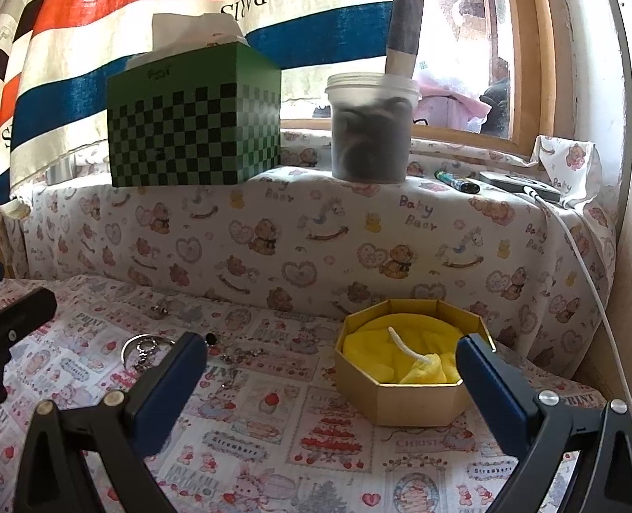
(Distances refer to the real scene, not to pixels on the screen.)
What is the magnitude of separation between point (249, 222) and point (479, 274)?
0.758ft

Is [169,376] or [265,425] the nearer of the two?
[169,376]

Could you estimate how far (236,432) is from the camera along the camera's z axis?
17.2 centimetres

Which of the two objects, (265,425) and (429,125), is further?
(429,125)

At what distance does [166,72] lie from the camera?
213 millimetres

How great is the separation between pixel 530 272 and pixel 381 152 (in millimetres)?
197

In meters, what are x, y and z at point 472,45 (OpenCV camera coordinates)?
(0.247, -0.339, 0.333)

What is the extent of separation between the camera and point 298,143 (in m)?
0.354

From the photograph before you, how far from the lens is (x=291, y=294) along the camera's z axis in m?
0.311

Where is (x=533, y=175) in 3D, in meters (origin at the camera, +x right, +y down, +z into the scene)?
(0.287, -0.108, 0.303)

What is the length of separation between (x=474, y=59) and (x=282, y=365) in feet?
1.649

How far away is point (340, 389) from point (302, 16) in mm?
373

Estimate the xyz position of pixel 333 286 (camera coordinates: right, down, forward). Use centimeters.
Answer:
(1.7, 3.0, 29.6)

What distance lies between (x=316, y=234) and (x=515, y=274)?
0.681ft

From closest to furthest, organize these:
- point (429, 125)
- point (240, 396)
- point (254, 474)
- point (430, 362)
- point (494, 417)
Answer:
point (494, 417) < point (254, 474) < point (430, 362) < point (240, 396) < point (429, 125)

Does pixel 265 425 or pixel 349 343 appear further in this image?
pixel 349 343

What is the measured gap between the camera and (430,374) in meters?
0.167

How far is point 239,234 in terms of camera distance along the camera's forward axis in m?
0.293

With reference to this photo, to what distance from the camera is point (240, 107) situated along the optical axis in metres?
0.228

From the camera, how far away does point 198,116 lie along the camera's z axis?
0.753ft

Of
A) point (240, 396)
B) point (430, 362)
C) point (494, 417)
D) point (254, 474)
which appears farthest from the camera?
point (240, 396)

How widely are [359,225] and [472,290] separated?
5.24 inches

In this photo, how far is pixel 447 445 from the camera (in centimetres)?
15.5
